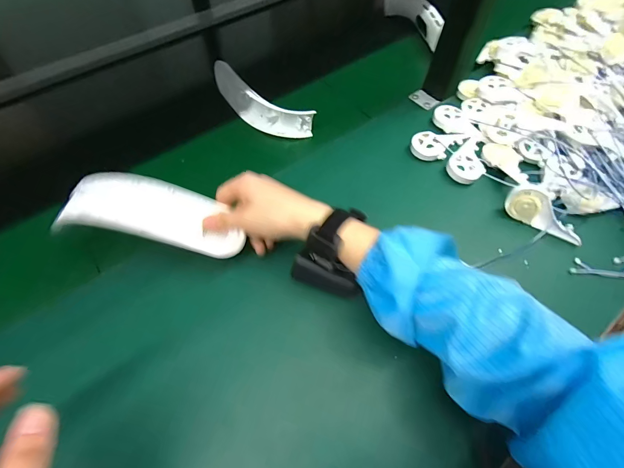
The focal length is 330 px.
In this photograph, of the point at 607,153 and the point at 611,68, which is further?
the point at 611,68

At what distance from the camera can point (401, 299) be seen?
10.18 inches

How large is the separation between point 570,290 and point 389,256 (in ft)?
0.83

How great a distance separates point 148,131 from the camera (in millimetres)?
1125

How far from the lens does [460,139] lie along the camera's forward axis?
48.3 centimetres

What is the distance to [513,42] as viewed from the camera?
55.9 centimetres

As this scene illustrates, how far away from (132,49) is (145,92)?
0.45 metres

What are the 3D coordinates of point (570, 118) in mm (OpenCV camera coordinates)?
(347, -155, 447)

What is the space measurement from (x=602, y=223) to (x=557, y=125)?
14.0 centimetres

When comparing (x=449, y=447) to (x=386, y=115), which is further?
(x=386, y=115)

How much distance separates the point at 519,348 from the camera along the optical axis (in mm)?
224

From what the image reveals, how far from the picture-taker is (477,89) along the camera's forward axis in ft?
1.71

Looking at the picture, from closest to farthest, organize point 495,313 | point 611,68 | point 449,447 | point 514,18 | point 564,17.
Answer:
point 495,313 → point 449,447 → point 611,68 → point 564,17 → point 514,18

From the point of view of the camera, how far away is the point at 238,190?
0.35 meters

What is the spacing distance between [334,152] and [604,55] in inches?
18.54

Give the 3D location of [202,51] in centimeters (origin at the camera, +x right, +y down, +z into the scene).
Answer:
(-36.0, -60.1, 109.1)

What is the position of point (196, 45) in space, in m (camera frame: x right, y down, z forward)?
(-0.372, -0.604, 1.068)

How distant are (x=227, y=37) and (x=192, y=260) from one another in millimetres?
1208

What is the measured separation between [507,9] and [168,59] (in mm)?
936

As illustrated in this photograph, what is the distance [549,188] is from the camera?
43.4cm

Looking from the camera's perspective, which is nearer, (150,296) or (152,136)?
(150,296)

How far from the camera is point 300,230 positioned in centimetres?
32.1

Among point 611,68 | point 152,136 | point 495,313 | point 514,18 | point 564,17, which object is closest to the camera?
point 495,313
